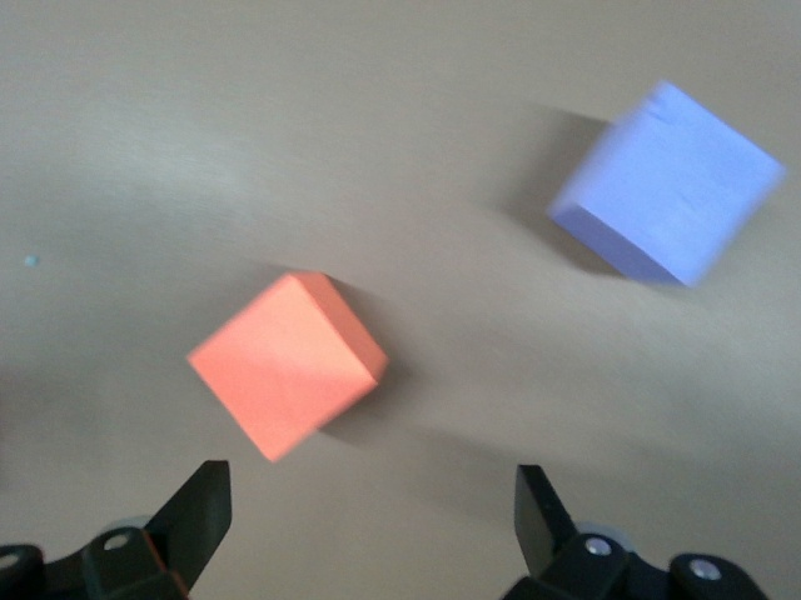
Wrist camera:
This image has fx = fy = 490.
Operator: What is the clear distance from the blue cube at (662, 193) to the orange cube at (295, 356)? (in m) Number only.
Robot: 0.108
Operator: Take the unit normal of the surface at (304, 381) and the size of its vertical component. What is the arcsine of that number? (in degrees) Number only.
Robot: 89
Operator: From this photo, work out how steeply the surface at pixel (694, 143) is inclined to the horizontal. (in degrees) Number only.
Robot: 7
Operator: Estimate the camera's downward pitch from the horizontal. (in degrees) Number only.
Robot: 85
